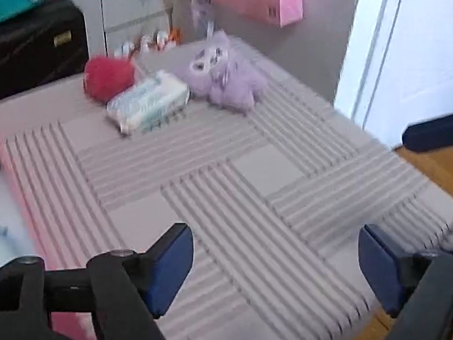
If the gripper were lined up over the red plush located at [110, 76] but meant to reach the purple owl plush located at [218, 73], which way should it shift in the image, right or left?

right

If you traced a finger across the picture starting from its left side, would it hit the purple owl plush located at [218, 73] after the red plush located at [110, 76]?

yes

